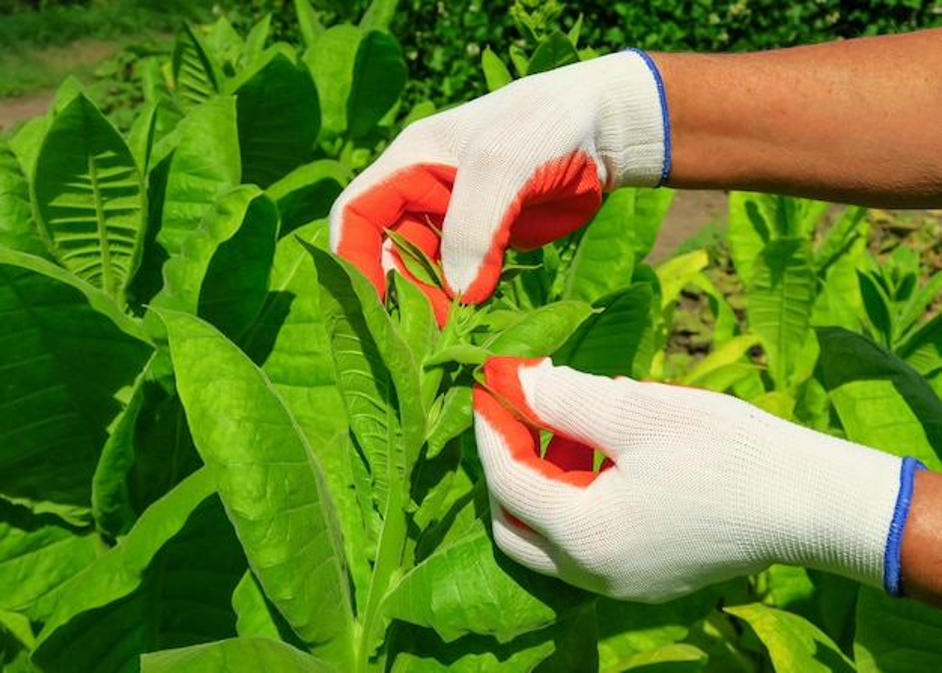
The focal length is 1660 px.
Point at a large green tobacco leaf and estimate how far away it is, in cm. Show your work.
Pixel: (375, 419)
Endpoints: (348, 262), (372, 651)
Span in the image = sqrt((372 - 348)**2 + (651 - 262)**2) = 390 px
Actual span ~ 19.3 cm
Distance = focal length * actual span / span in the image = 1660 * 19.3 / 390 = 82.1 cm
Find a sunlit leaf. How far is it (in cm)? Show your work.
Pixel: (91, 197)
Endpoints: (71, 101), (119, 301)
Span in the image = sqrt((119 - 71)**2 + (301 - 101)**2) = 206 px
Actual span ~ 12.3 cm
Distance = focal length * actual span / span in the image = 1660 * 12.3 / 206 = 99.1 cm
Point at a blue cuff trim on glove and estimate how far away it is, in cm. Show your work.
Pixel: (899, 527)
Endpoints: (888, 592), (911, 456)
Span in the image = sqrt((911 - 888)**2 + (592 - 456)**2) = 138 px
Actual span ~ 6.8 cm
Distance = focal length * actual span / span in the image = 1660 * 6.8 / 138 = 81.8 cm
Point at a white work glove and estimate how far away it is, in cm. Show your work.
Pixel: (676, 487)
Endpoints: (480, 453), (902, 526)
Span in the image = sqrt((902 - 480)**2 + (526 - 453)**2) = 428 px
Actual span ~ 21.3 cm
Distance = focal length * actual span / span in the image = 1660 * 21.3 / 428 = 82.6 cm
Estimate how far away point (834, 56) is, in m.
1.071
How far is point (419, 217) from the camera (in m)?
1.017
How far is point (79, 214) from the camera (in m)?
0.999
